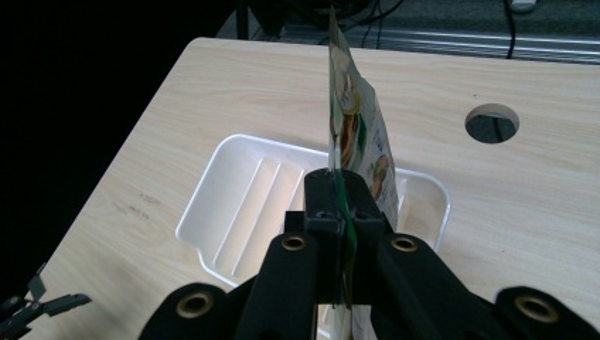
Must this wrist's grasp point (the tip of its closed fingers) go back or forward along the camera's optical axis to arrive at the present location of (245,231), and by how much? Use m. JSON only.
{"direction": "forward", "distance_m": 0.216}

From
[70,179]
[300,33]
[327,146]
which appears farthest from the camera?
[300,33]

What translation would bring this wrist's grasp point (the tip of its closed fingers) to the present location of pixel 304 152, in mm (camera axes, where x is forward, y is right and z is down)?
(177, -4, -23)

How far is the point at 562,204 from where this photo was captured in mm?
270

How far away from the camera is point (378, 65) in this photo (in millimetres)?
411

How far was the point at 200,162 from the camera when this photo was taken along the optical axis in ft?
1.535

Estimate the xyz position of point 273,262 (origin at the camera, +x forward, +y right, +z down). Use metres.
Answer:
(0.064, -0.005, 0.019)

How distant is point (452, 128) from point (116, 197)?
1.677 feet

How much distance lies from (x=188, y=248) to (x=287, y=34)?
1454mm

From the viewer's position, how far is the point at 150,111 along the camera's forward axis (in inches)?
22.53

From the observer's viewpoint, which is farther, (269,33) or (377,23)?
(269,33)

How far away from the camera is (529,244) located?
268mm

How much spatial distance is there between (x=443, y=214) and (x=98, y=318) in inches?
18.31

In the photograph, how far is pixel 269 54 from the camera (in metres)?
0.508

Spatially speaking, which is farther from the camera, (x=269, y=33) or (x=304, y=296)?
(x=269, y=33)

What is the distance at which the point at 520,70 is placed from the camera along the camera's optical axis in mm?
334

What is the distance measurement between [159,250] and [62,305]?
0.385ft

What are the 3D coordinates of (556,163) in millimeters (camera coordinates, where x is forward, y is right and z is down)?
(285, 240, -6)

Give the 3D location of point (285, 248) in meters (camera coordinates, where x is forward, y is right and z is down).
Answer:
(0.070, -0.003, 0.018)

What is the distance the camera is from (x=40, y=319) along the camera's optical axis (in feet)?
1.524

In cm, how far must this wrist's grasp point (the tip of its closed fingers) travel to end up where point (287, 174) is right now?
22.4

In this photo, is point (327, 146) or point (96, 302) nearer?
point (327, 146)

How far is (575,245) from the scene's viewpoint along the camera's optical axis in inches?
10.06

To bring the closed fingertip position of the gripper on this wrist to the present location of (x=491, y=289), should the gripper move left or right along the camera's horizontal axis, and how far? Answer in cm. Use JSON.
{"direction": "right", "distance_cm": 15.8}

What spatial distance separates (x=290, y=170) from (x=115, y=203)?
1.132ft

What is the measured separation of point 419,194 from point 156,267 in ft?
1.153

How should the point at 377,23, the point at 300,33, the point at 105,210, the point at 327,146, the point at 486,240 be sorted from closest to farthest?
the point at 486,240 → the point at 327,146 → the point at 105,210 → the point at 377,23 → the point at 300,33
